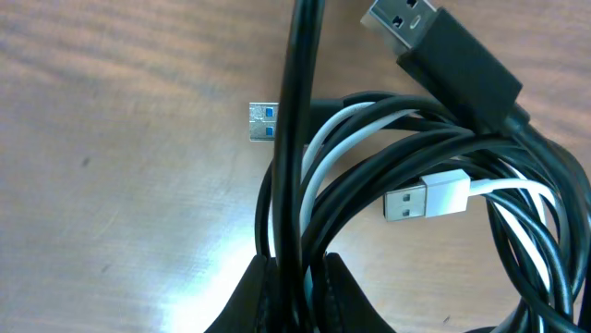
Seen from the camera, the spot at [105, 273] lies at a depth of 8.0 inches.
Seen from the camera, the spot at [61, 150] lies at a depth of 7.7 inches.
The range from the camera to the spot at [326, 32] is 8.0 inches.
